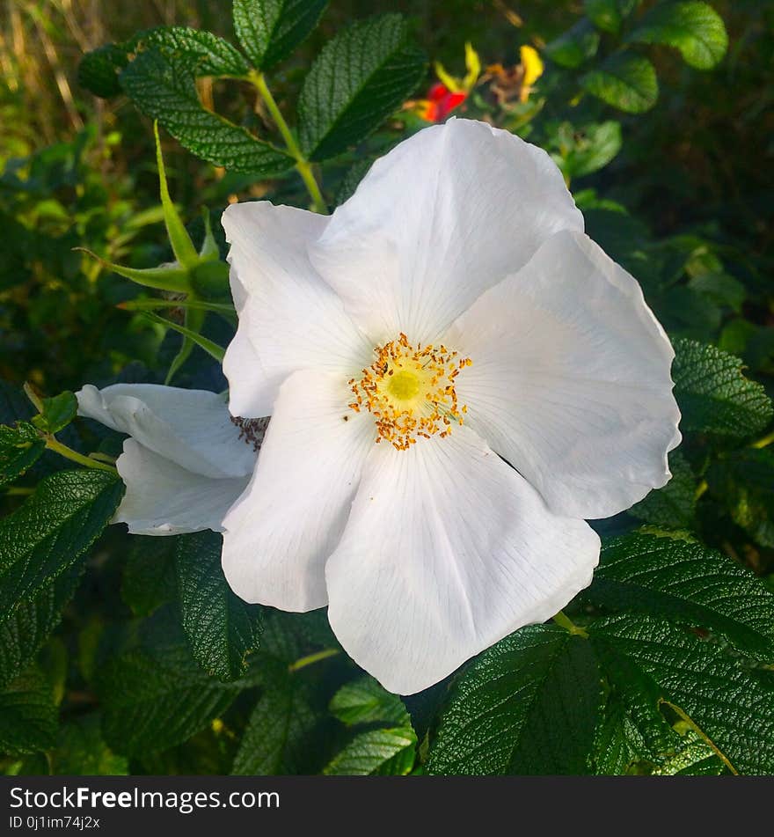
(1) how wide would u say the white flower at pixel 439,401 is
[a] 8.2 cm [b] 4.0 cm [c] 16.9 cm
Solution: a
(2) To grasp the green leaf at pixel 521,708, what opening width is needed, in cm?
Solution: 3.0 cm.
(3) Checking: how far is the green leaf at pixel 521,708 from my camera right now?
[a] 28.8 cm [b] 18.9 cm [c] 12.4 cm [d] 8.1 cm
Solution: b
